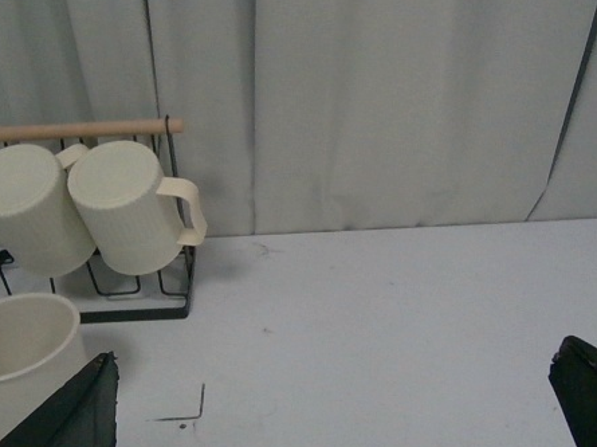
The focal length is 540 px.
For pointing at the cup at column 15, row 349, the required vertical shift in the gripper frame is down.
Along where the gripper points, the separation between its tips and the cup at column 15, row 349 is 24.8 cm.
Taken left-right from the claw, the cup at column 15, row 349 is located 21.4 cm to the left.
